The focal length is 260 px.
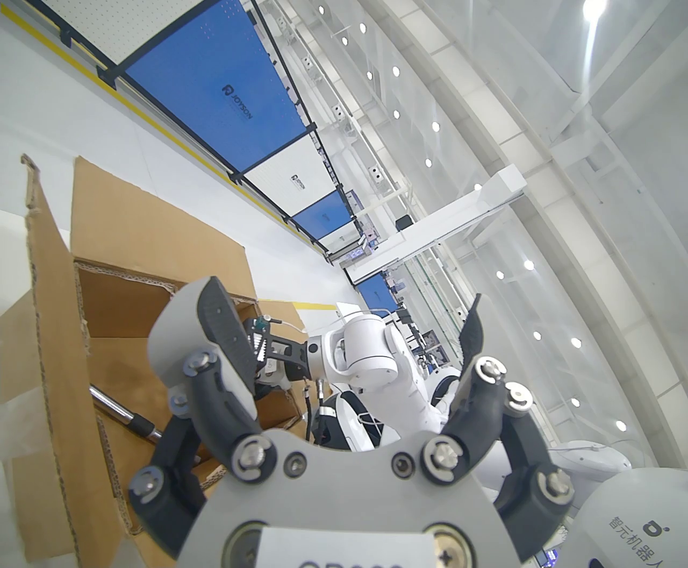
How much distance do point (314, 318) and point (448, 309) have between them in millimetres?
5402

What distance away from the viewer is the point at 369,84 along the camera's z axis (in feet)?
23.857

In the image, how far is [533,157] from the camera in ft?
15.407

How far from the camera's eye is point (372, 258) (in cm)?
628.8

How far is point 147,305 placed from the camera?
0.348 m

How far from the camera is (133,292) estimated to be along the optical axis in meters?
0.303

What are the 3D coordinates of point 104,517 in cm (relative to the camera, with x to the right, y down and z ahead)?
(-16.8, 15.9, 15.5)

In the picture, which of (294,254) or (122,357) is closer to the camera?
(122,357)

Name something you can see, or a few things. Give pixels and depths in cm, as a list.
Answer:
- tube (115, 409): 31.4 cm
- box (135, 226): 29.6 cm

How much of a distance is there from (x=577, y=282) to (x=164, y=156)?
6770 millimetres

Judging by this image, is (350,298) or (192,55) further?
(350,298)

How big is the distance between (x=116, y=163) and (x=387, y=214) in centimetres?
634.5

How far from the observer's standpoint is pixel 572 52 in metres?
3.429

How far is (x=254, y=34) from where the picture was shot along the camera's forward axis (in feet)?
5.754

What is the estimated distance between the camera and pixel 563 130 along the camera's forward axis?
4.186 meters

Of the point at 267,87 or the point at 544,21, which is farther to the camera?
the point at 544,21

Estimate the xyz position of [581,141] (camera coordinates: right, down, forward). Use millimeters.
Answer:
(3960, -2446, 4076)

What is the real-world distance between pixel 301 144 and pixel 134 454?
316.9 cm
